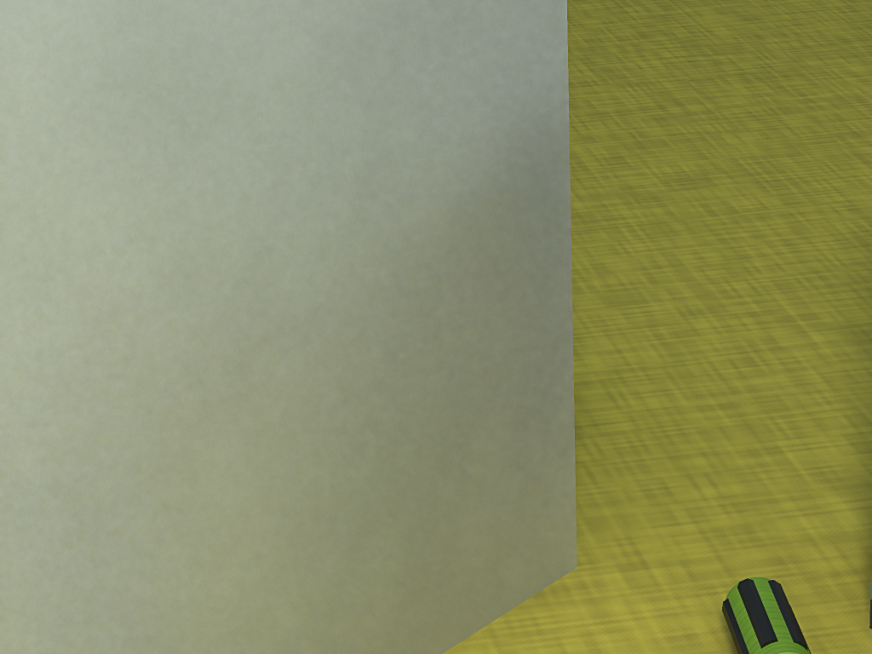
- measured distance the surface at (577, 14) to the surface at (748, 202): 38 cm
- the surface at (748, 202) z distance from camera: 119 cm
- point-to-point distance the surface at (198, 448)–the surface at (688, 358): 37 cm
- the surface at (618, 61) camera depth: 143 cm
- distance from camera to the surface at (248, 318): 68 cm
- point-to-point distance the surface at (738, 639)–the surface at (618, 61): 72 cm
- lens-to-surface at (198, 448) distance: 67 cm
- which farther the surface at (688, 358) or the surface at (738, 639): the surface at (688, 358)
